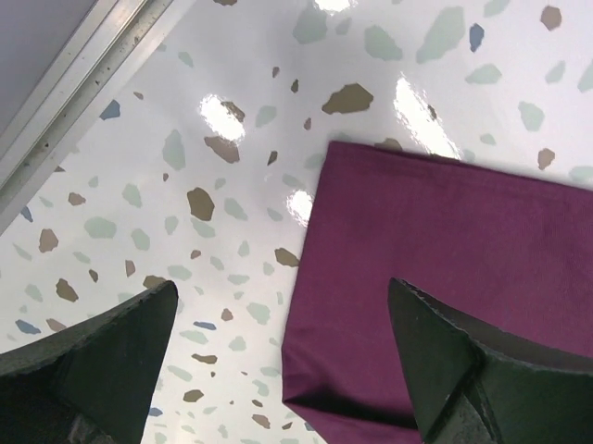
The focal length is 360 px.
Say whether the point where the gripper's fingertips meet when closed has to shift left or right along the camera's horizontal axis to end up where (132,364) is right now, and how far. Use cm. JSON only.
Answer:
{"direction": "left", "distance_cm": 4.3}

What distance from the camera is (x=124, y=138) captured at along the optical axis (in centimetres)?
19.8

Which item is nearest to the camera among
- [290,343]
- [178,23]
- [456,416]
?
[456,416]

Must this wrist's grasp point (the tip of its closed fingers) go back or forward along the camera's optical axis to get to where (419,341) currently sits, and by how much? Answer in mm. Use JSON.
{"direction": "back", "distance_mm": 36}

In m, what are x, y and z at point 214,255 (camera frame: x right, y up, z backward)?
(-0.056, -0.019, -0.229)

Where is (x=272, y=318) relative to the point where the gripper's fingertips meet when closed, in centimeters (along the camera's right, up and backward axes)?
(-1.2, -4.0, -10.1)

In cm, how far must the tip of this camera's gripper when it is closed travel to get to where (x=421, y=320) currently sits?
5.8

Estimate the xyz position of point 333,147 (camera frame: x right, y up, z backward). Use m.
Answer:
(0.016, 0.041, -0.190)

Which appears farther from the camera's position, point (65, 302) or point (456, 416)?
point (65, 302)

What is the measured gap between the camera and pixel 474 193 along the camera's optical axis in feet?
0.640

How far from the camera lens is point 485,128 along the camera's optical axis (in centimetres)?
18.1

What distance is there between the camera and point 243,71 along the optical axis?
0.177 meters

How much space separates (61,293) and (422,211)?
9.83 inches

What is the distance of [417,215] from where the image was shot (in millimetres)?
204

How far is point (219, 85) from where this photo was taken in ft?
0.595

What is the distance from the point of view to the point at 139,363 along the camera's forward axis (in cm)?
11.2

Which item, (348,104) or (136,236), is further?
(136,236)

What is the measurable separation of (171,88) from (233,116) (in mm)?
34

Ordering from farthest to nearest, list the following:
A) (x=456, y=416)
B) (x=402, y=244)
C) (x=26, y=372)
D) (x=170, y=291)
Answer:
1. (x=402, y=244)
2. (x=170, y=291)
3. (x=456, y=416)
4. (x=26, y=372)

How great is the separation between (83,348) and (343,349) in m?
0.198

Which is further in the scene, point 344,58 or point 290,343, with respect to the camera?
point 290,343

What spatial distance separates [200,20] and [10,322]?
263 mm

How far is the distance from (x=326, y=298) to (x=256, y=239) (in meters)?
0.060

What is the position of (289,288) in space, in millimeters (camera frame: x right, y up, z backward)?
(-9, -41, -236)

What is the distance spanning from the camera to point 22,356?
0.076 metres

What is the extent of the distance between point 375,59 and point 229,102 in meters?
0.075

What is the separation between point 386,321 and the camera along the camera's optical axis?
240mm
